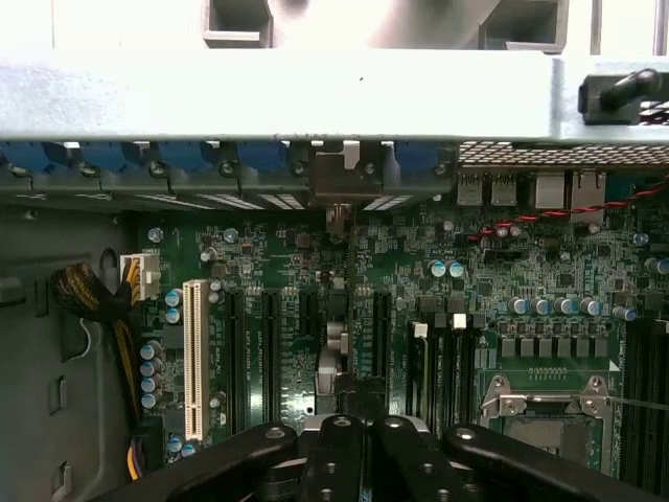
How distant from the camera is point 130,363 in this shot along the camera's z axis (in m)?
0.221

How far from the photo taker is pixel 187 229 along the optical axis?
22.8cm

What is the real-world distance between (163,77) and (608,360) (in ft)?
0.859

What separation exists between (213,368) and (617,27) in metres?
0.311

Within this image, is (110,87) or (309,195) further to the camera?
(309,195)

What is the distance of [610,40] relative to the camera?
244 mm

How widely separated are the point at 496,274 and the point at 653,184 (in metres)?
0.095

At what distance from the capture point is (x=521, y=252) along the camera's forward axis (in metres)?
0.225

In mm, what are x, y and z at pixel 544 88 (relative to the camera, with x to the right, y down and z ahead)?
(40, -32, 78)

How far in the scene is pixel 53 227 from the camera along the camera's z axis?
0.169m

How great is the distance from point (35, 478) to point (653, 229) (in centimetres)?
32.3

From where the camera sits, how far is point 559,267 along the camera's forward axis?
0.754ft

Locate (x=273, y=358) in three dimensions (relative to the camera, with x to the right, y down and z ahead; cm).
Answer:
(-3.4, 5.7, 23.1)

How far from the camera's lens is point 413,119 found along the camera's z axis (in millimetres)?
78

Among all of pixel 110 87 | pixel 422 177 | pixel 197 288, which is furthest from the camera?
pixel 197 288

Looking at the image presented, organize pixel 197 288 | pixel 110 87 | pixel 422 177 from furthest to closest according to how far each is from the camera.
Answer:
1. pixel 197 288
2. pixel 422 177
3. pixel 110 87

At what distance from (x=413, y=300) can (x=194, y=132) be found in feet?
0.574

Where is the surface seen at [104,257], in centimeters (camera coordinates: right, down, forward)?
(-11.7, 0.1, 20.9)

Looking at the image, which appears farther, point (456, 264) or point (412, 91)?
point (456, 264)

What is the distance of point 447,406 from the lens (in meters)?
0.231

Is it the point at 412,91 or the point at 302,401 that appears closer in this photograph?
the point at 412,91

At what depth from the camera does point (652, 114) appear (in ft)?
0.261

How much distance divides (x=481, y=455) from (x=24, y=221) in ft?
0.563
